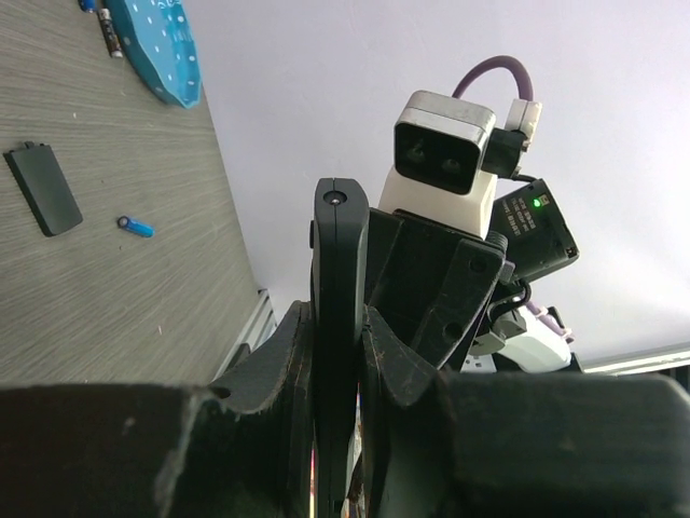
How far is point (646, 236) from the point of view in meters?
0.781

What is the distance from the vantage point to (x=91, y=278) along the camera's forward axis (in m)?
0.308

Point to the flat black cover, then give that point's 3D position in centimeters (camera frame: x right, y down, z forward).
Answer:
[43,189], at (-19.6, -4.7, 27.1)

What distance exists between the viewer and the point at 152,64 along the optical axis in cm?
43.2

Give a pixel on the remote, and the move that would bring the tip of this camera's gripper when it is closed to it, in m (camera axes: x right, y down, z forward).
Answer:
(336, 248), offset (0.001, -0.021, -0.056)

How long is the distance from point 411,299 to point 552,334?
311 mm

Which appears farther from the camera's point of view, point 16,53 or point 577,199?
point 577,199

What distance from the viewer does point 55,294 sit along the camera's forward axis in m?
0.271

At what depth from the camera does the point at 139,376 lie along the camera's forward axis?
34.7 cm

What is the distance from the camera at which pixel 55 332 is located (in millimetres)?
264

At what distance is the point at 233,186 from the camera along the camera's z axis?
0.735 meters

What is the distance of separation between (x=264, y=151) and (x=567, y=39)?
54.3 cm

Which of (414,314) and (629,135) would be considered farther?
(629,135)

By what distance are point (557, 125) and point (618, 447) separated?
824mm

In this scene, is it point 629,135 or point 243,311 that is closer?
point 243,311

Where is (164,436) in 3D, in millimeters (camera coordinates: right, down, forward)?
(-13, 13, 31)

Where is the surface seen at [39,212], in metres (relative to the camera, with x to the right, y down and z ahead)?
(-0.195, -0.031, 0.266)

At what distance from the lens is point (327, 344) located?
0.338 ft

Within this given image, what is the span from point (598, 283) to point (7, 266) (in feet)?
2.898
